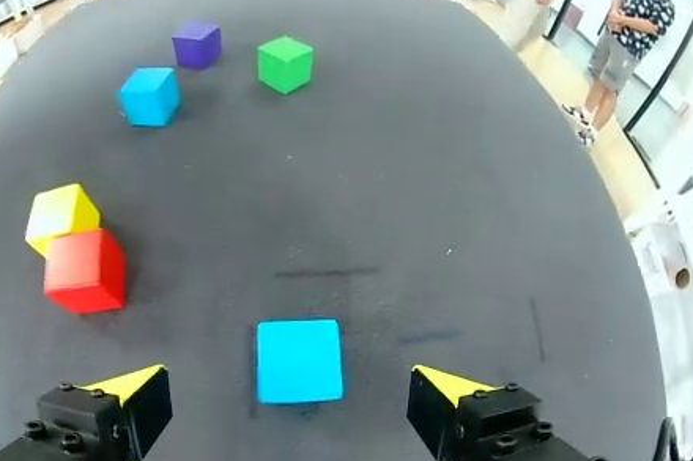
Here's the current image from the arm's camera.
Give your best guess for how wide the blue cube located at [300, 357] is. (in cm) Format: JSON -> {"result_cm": 3.1}
